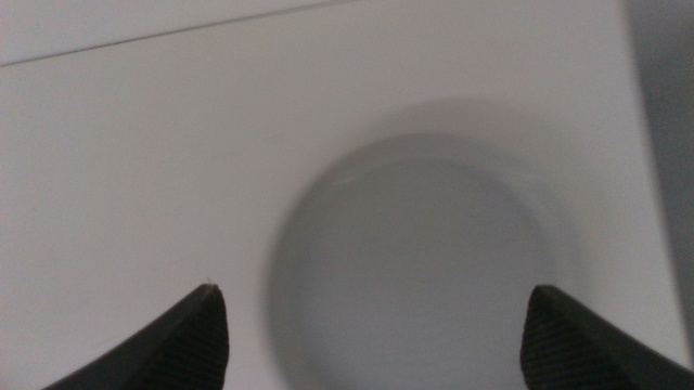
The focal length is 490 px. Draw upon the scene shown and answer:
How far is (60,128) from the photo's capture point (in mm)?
324

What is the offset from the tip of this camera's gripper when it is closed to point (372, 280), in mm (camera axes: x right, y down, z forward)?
(9, 22, 184)

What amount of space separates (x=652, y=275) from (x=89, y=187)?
35.0 centimetres

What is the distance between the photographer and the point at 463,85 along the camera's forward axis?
0.314 metres

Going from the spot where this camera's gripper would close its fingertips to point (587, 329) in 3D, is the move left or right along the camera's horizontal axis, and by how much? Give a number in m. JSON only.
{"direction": "right", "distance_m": 0.039}

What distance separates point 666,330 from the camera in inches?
11.16

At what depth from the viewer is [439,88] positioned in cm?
31.5

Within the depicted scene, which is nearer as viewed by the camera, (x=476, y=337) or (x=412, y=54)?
(x=476, y=337)

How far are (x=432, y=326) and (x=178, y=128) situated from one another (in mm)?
203

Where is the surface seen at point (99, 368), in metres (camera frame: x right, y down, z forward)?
(-0.040, 0.028, 0.079)

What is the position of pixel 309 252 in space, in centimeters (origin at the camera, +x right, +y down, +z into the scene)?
(-2.4, 3.7, 30.9)

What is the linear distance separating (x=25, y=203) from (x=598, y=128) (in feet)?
1.202

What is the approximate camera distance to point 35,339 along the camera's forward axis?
313 mm

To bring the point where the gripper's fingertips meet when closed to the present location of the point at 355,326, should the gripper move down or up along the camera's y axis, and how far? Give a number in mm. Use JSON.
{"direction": "down", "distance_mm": 50}

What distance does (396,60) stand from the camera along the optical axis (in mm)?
320

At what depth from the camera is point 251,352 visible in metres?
0.302

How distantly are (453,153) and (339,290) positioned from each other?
0.366 feet

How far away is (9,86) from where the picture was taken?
12.88 inches

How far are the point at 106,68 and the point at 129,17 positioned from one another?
0.119 ft

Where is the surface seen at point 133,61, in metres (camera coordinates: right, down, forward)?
(-0.140, -0.087, 0.323)

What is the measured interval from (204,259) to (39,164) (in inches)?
5.02

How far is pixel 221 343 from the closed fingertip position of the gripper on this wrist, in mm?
36

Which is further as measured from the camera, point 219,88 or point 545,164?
point 219,88

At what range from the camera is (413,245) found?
0.303m
